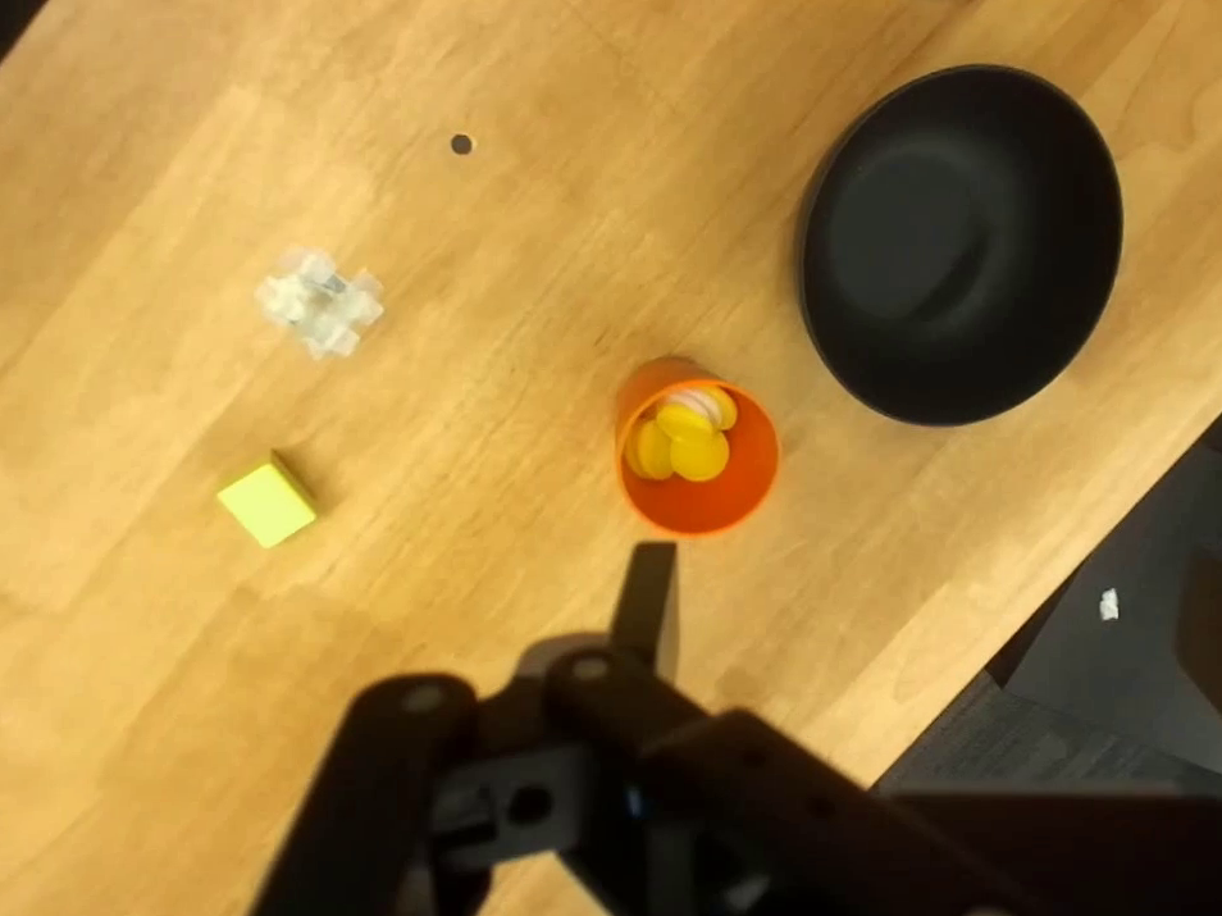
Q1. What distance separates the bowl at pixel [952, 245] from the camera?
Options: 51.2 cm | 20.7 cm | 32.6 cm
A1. 51.2 cm

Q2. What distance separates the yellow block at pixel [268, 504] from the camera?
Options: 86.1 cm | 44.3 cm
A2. 44.3 cm

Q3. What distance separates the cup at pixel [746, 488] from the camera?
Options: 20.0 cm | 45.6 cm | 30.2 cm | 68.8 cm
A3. 45.6 cm

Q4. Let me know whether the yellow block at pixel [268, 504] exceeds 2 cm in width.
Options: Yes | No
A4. Yes

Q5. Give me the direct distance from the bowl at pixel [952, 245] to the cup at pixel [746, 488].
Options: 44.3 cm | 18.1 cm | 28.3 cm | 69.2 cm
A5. 18.1 cm

